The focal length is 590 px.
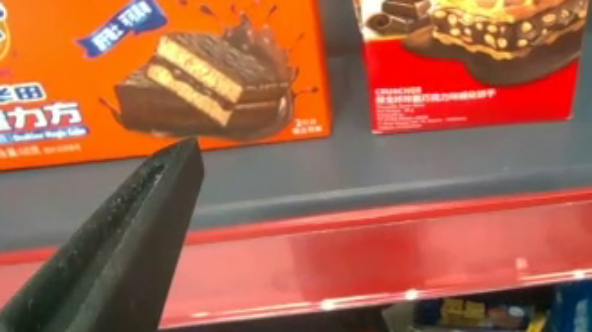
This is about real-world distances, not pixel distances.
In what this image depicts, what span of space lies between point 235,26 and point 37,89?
97 mm

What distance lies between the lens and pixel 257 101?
0.921ft

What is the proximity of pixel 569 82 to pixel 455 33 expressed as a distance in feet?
0.204

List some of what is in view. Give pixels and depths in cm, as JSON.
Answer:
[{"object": "orange box", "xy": [96, 38], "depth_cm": 26.8}]

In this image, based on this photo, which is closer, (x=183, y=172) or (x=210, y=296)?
(x=183, y=172)

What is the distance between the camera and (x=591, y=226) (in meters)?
0.243

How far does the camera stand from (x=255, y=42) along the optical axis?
0.262 metres

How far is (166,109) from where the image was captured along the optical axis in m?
0.287

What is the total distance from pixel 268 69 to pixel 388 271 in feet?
0.342

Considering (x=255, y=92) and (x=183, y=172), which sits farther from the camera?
(x=255, y=92)

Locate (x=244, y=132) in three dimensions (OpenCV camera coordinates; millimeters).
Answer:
(-23, -16, 292)

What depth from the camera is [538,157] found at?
25.7cm

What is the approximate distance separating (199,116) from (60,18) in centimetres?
6.8

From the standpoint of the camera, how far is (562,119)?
0.277 metres

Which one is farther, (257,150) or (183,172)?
(257,150)

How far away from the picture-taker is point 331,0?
0.426 m

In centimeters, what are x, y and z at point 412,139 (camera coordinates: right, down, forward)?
(5.7, -1.3, 28.2)

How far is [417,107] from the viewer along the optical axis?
0.277 metres
